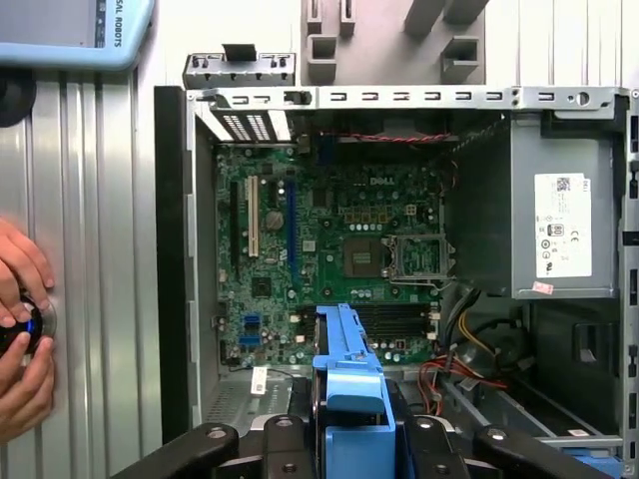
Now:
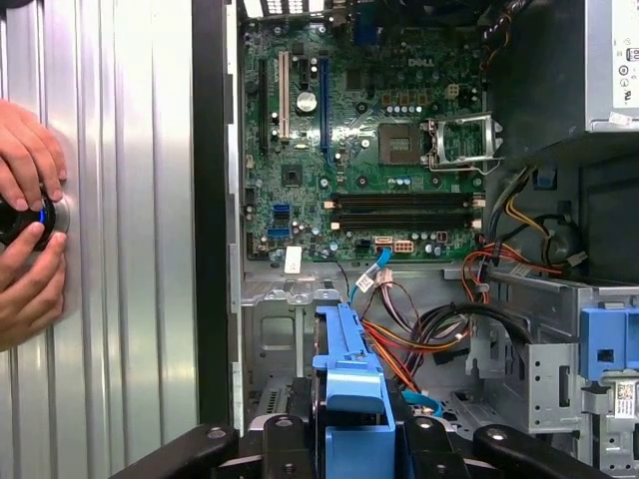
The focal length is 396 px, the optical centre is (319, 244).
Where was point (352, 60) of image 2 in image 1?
[318, 179]
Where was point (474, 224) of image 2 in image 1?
[429, 336]
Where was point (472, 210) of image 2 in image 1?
[429, 321]
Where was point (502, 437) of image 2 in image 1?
on the gripper
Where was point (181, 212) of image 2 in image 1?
hidden
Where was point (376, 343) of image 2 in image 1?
hidden
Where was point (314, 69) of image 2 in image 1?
[281, 191]
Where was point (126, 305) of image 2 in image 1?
[109, 401]
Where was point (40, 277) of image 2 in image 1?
[31, 387]
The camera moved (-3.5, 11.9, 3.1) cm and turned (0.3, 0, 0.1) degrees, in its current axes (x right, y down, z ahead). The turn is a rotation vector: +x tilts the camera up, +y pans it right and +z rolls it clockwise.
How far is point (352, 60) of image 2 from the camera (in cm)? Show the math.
Match in image 1: (318, 179)
Lens distortion: small
Without the rotation = (318, 179) rotated by (-0.3, 0, -0.1) degrees = (318, 181)
Parallax in y = 181 - 60 = 121 px
Pixels from centre = 181 - 244 = -63 px
Depth = (focal length * move down - pixels from centre * move ahead) / parallax = (396 * 11.9 - (-63) * 3.1) / 121 = (4712.4 - (-195.3)) / 121 = 4907.7 / 121 = 40.6 cm
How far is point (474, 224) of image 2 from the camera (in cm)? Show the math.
Match in image 1: (429, 336)
Lens distortion: small
Without the rotation = (429, 336) rotated by (-0.3, 0, -0.1) degrees = (429, 338)
Parallax in y = 338 - 224 = 114 px
Pixels from centre = 338 - 244 = 94 px
Depth = (focal length * move down - pixels from centre * move ahead) / parallax = (396 * 11.9 - 94 * 3.1) / 114 = (4712.4 - 291.4) / 114 = 4421 / 114 = 38.8 cm
